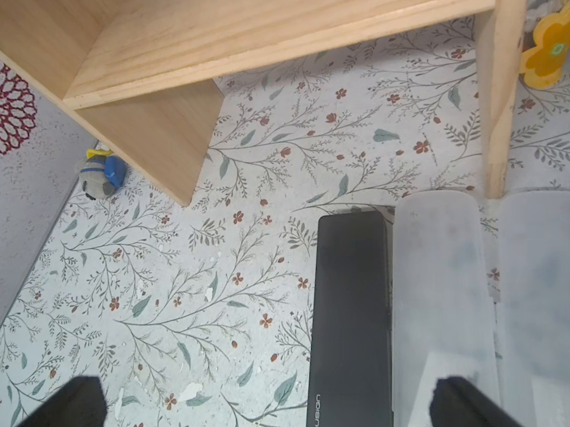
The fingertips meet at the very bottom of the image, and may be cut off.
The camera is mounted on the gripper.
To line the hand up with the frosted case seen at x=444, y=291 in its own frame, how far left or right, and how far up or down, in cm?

15.4 centimetres to the right, 12.4 centimetres down

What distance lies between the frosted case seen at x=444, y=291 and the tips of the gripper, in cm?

~27.2 centimetres

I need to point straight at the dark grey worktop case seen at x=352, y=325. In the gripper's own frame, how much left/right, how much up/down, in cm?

7.4 centimetres to the right, 15.4 centimetres down

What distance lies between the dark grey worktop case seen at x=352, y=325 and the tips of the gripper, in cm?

~24.8 centimetres

